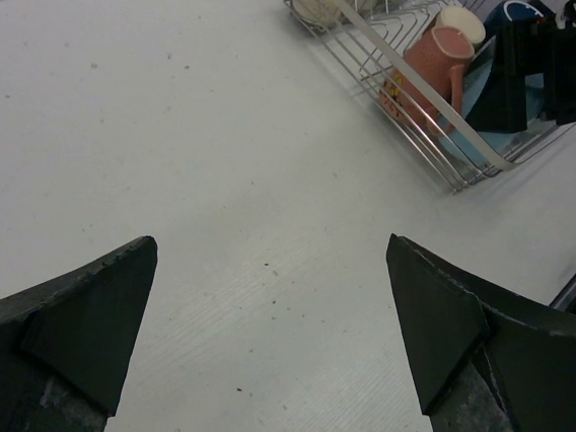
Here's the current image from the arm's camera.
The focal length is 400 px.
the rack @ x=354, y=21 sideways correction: 3.4 in to the right
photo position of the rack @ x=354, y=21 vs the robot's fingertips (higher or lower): Higher
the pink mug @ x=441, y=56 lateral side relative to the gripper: Right
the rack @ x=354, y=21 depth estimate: 18.2 in
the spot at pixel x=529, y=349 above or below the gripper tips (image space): Below
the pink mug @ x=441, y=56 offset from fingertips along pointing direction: 12.5 in
